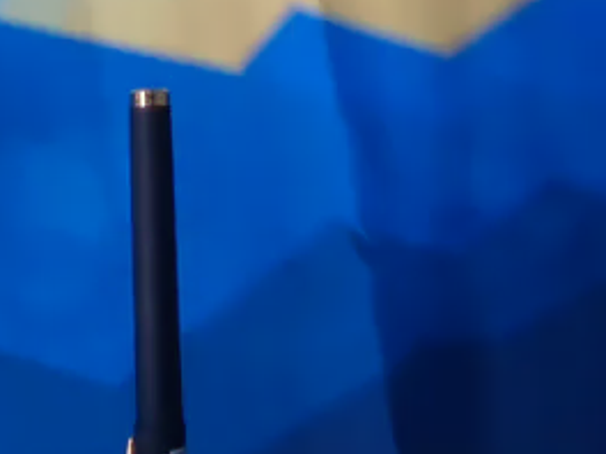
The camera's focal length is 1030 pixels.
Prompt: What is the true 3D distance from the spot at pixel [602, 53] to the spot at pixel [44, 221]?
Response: approx. 21.2 cm

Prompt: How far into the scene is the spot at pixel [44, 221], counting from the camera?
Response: approx. 37.3 cm

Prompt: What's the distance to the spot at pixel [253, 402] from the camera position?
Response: approx. 39.8 cm

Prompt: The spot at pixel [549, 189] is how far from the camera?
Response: approx. 40.0 cm

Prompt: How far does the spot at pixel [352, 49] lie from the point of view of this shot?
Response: approx. 37.9 cm

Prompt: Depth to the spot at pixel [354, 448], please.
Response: approx. 40.8 cm

